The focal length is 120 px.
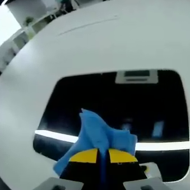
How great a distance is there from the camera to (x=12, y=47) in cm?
353.7

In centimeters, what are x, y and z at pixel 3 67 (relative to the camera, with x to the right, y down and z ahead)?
(-350.3, -106.1, 342.3)

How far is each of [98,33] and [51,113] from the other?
279 mm

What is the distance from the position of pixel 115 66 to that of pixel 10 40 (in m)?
5.079

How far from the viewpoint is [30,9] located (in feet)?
11.923

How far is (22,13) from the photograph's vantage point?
11.324 feet

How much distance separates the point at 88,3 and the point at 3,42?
148.15 inches

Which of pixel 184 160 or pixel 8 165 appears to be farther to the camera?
pixel 8 165

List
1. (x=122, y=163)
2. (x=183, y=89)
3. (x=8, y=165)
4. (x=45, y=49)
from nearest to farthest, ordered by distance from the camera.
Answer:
(x=122, y=163) → (x=183, y=89) → (x=8, y=165) → (x=45, y=49)

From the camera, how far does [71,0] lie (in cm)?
161.6

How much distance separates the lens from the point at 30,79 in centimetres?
31.9

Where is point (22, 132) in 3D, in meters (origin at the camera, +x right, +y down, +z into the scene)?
(-0.152, 0.077, 0.204)

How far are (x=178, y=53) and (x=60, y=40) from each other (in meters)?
0.416

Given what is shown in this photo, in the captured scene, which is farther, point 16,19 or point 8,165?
point 16,19

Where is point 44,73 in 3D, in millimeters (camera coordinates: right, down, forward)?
(-142, -59, 304)

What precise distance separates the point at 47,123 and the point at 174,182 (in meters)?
0.200

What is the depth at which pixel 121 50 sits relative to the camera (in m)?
0.239

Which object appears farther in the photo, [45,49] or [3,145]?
[45,49]

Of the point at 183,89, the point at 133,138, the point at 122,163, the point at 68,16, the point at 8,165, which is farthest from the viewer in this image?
the point at 68,16

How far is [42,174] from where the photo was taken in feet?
0.451

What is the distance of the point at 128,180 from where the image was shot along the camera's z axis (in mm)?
59

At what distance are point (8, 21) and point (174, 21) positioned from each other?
17.812 feet

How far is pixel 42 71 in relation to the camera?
0.315m
